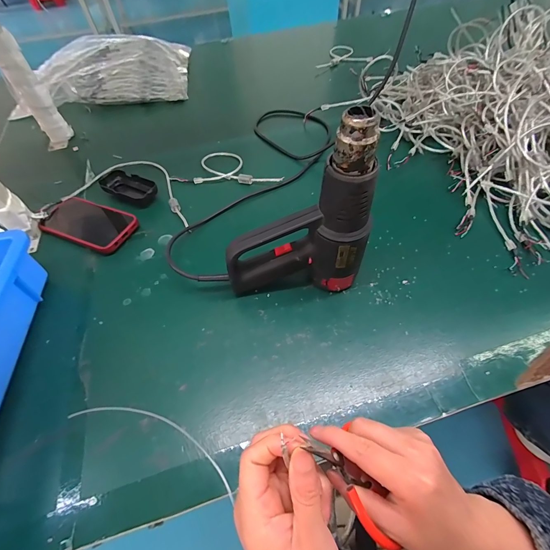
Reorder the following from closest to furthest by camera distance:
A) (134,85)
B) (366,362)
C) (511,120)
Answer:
(366,362) < (511,120) < (134,85)

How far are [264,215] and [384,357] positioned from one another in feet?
0.975

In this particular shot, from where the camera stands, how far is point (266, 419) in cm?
32.3

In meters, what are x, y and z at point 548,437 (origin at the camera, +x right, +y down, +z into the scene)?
(0.658, 0.391, 0.712)

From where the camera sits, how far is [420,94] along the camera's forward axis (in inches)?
24.20

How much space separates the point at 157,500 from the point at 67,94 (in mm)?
890

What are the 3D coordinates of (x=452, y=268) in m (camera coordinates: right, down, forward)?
(0.260, -0.009, 0.433)

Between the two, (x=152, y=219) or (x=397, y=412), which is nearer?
(x=397, y=412)

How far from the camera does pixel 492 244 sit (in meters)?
0.450

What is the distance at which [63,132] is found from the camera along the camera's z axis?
0.654 metres

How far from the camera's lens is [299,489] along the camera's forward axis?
0.615ft

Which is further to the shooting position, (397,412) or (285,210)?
(285,210)

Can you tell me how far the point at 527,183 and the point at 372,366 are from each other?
0.392m

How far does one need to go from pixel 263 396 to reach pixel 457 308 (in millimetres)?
280

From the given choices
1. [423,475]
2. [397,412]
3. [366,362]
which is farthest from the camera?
[366,362]

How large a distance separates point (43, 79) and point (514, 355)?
1.238 meters

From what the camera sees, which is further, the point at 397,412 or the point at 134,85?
the point at 134,85

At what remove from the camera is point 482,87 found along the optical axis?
60.2 cm

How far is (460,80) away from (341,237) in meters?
0.539

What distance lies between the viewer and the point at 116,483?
0.298 m

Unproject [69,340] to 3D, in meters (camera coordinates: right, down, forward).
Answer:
(-0.269, 0.086, 0.387)

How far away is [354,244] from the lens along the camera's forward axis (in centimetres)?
34.1

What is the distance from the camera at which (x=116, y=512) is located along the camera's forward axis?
28.5 cm
